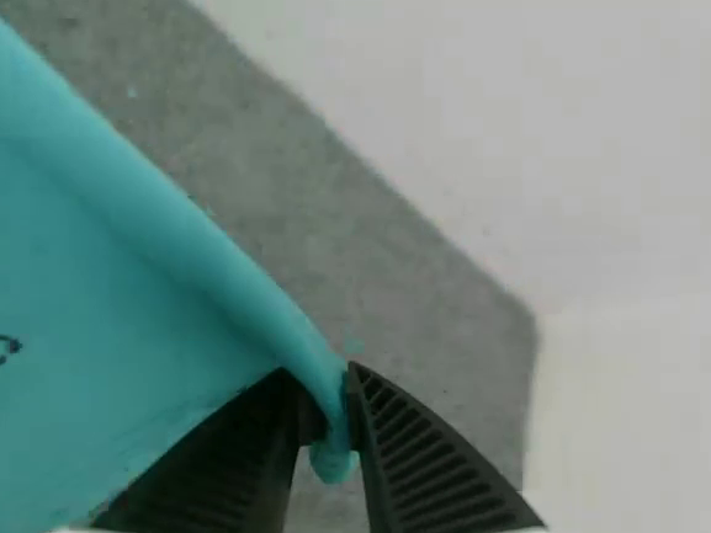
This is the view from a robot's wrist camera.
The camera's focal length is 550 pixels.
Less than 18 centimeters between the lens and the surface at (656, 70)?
No.
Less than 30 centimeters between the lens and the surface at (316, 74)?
No.
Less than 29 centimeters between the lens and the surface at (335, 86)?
No.
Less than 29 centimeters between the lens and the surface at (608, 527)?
No.
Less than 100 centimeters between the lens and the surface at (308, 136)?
Yes.
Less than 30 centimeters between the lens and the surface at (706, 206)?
No.
